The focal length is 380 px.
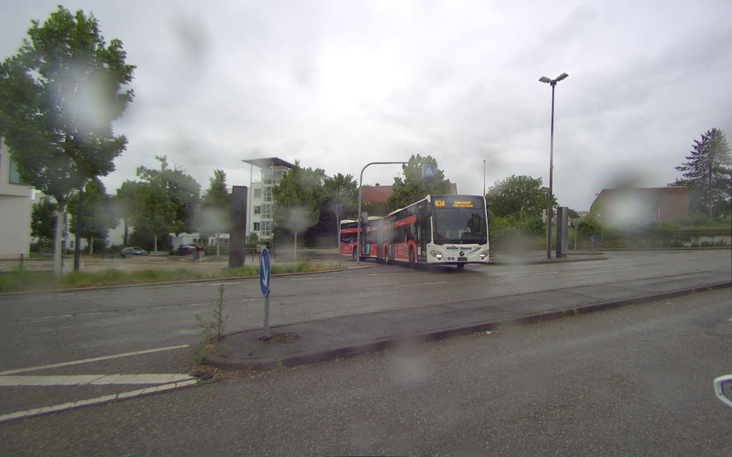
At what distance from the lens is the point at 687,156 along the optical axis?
224 ft

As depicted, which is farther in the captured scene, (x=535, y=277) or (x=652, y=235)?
(x=652, y=235)

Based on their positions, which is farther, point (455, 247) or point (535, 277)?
point (455, 247)

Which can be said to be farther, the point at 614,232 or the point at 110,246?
the point at 110,246

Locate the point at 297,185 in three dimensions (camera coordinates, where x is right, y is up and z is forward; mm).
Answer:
(-5542, 3413, 29248)

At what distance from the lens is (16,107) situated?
1050cm

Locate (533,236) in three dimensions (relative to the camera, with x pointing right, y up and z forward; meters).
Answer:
(19.25, -0.62, 43.72)

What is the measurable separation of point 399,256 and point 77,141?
13.7 metres

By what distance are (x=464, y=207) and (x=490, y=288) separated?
5875 mm

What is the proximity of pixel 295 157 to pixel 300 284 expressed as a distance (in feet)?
68.5

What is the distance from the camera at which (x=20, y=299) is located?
25.9ft

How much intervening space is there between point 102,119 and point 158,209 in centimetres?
2758

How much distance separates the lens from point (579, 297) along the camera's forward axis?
25.1 feet

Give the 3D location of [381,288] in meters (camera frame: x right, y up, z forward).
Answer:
(0.33, -1.42, 9.74)

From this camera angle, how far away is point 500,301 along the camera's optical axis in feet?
23.6

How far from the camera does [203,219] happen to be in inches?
1257

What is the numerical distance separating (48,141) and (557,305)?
45.0ft

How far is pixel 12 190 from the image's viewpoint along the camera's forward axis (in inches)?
1490

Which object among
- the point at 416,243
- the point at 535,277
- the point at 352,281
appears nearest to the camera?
the point at 352,281

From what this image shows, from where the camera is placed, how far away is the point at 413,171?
44956 millimetres

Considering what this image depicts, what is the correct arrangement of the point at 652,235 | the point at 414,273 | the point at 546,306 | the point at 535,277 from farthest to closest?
the point at 652,235 > the point at 414,273 > the point at 535,277 > the point at 546,306

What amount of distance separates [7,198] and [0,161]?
358 cm

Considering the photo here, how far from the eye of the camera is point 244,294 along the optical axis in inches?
344
